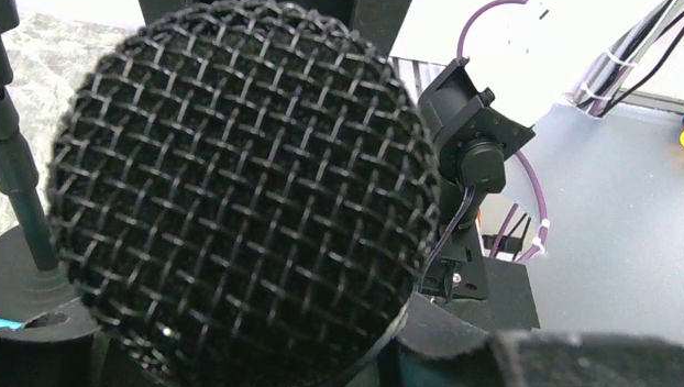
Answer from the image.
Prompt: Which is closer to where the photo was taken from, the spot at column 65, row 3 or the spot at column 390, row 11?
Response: The spot at column 390, row 11

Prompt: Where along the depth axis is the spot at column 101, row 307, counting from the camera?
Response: 59 millimeters

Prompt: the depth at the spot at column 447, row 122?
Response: 386 millimeters

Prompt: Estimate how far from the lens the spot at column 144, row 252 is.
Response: 60 millimeters

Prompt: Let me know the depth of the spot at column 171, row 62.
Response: 65 millimeters

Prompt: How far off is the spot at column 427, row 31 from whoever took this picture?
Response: 668 millimeters

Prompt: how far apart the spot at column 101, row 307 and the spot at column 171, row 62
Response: 35 millimeters

